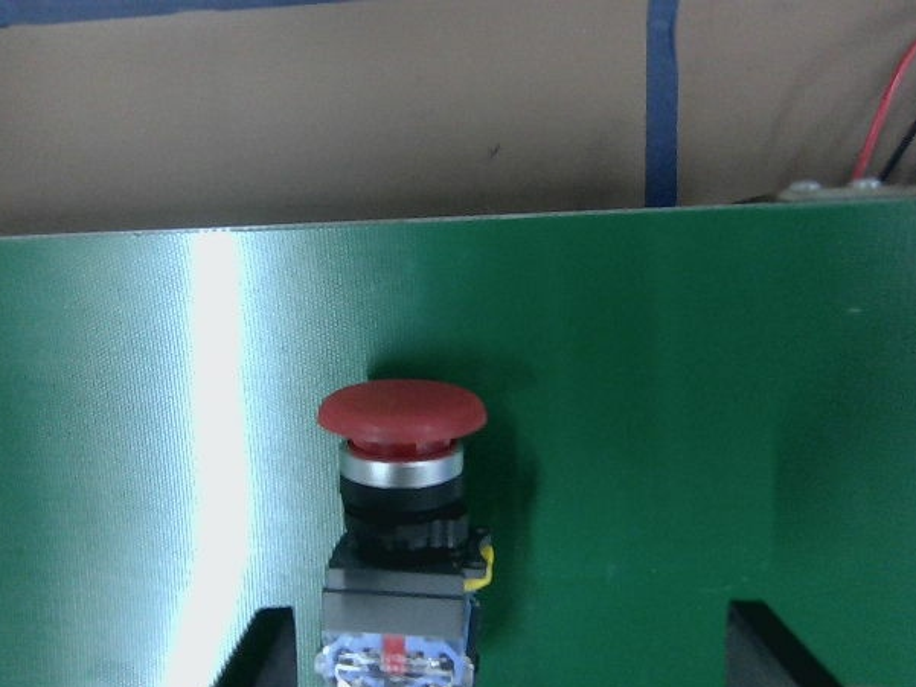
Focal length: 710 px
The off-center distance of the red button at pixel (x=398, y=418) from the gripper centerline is 2.4 centimeters to the left.
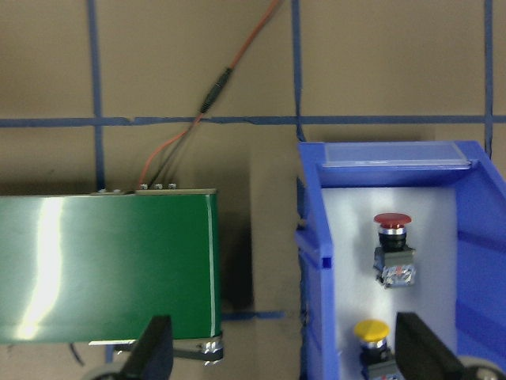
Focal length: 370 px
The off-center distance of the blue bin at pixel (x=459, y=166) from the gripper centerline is 20.3 centimeters to the right.
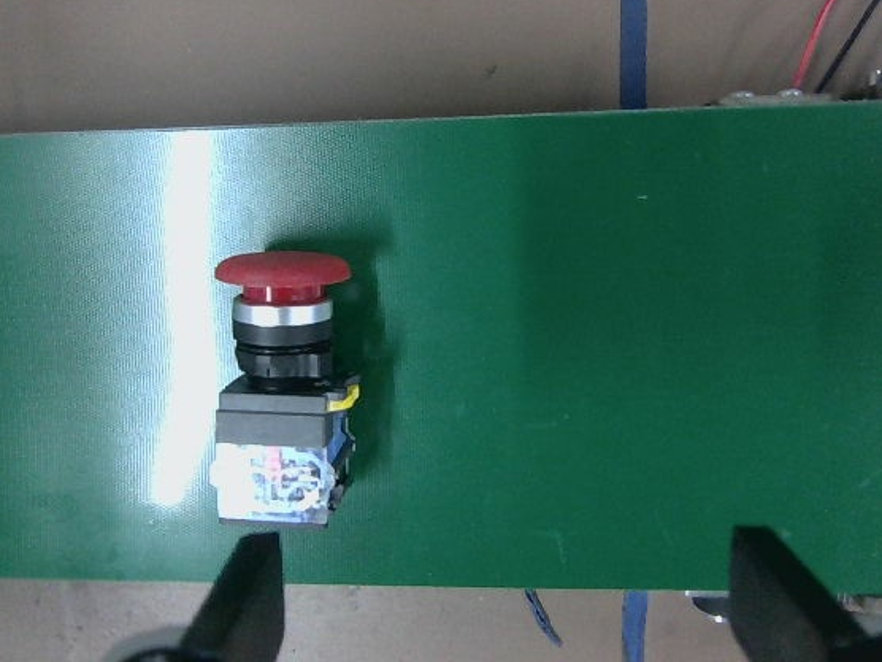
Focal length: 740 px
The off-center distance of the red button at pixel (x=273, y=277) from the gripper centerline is 6.2 centimeters to the left.
